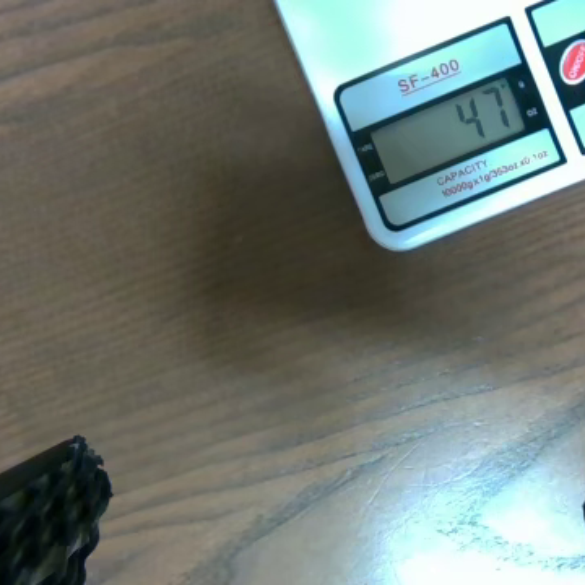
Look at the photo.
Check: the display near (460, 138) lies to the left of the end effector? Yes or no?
no
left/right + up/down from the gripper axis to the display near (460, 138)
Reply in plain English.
The in-plane displacement from the gripper axis to the display near (460, 138) amounts to 4.0cm right and 3.9cm up.
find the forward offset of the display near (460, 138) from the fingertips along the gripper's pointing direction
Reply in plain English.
Measured along the approach axis, the fingertips are short of the display near (460, 138) by 11.9cm.
